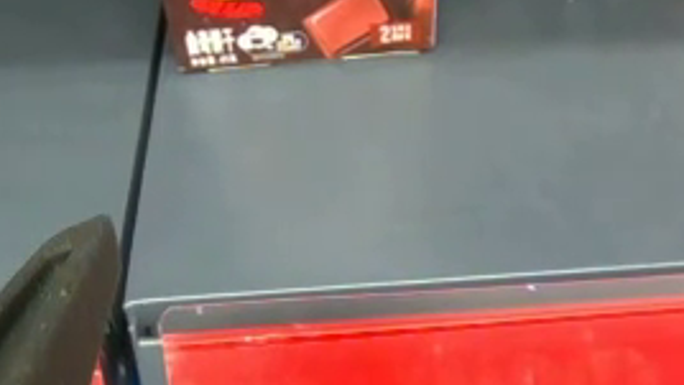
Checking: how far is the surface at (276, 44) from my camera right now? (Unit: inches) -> Approximately 11 inches
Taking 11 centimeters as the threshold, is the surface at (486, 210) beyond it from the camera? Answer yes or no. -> Yes
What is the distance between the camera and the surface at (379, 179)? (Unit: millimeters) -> Approximately 241 millimeters
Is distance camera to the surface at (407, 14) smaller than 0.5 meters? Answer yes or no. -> Yes
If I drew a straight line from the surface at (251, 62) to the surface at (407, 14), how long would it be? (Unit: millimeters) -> Approximately 54 millimeters
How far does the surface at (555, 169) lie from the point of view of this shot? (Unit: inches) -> Approximately 10 inches
